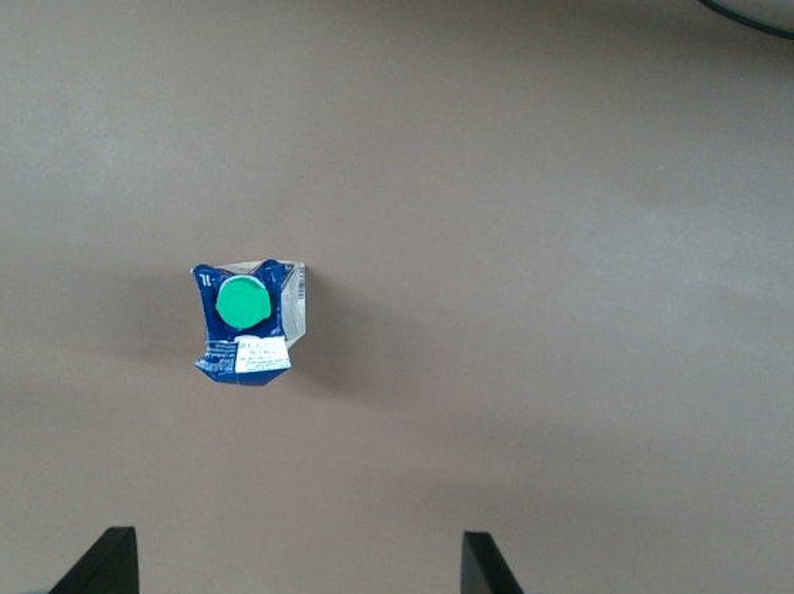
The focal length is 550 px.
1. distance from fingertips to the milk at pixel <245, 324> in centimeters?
The distance from the fingertips to the milk at pixel <245, 324> is 21.3 centimeters.
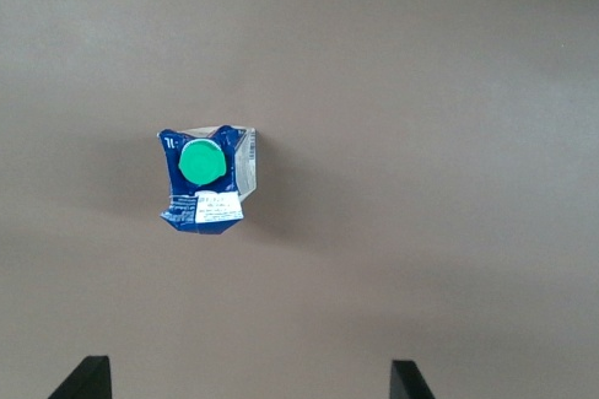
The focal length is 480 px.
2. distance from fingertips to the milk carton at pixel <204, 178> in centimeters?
The distance from the fingertips to the milk carton is 21.3 centimeters.
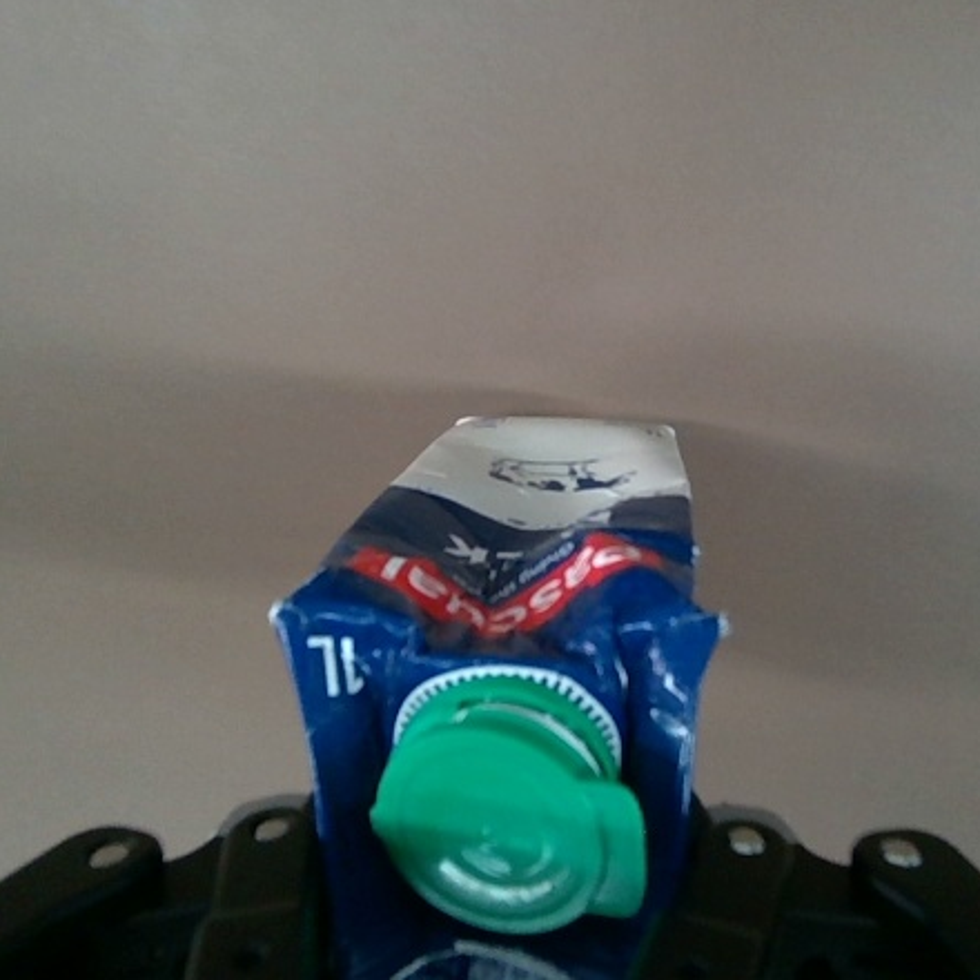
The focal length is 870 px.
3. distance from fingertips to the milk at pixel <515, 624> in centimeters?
The distance from the fingertips to the milk at pixel <515, 624> is 5.6 centimeters.
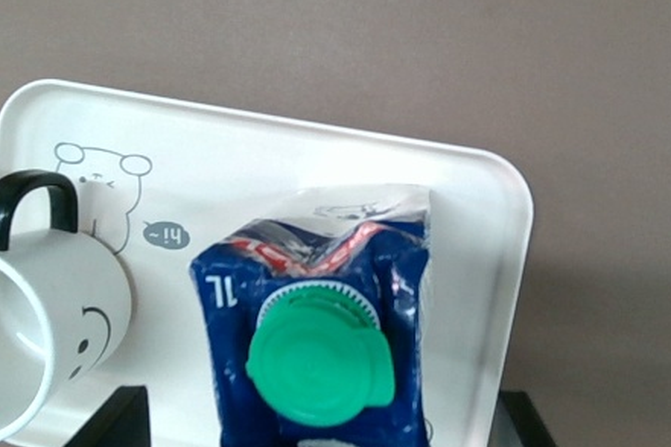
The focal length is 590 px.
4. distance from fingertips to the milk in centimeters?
The distance from the fingertips to the milk is 3.4 centimeters.
